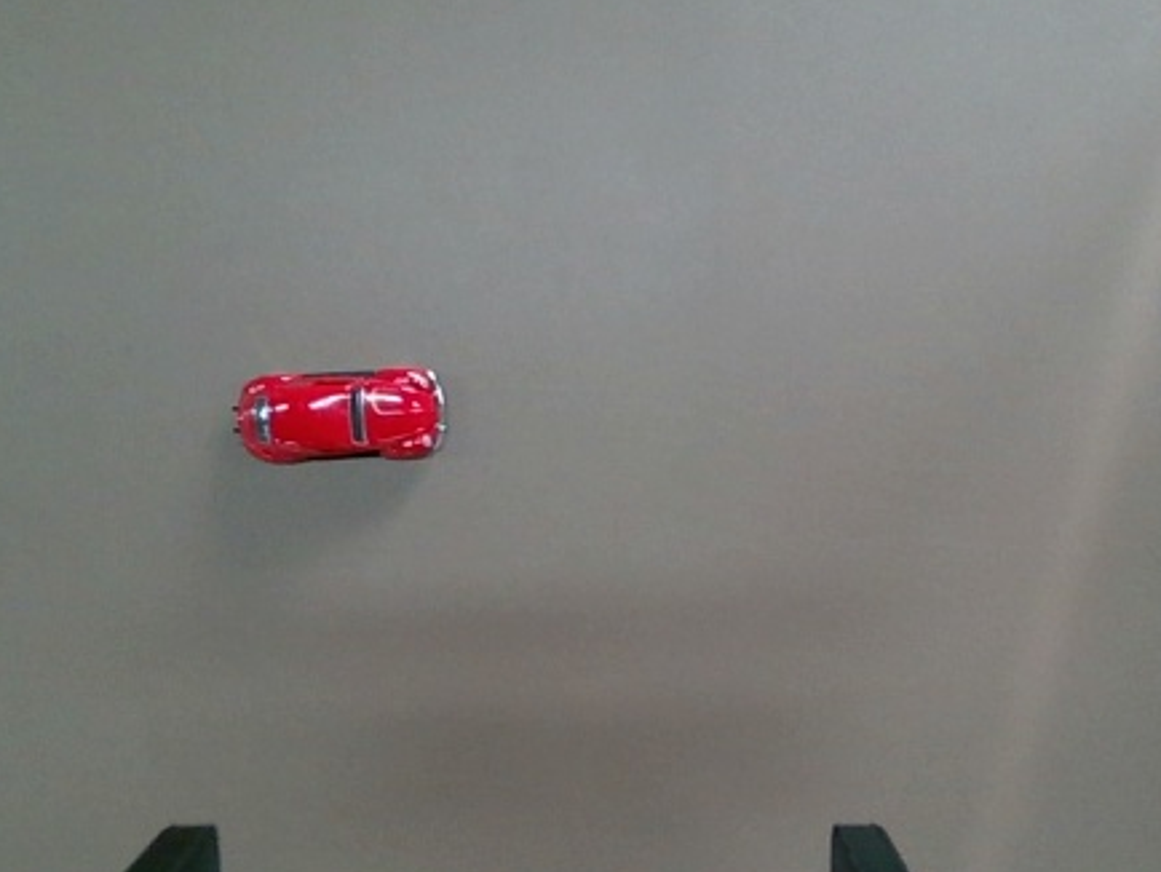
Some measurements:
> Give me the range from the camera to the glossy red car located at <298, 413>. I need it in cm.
53.3 cm.
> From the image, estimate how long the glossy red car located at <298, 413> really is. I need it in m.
0.107 m.
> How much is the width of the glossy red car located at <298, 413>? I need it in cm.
4.3 cm.
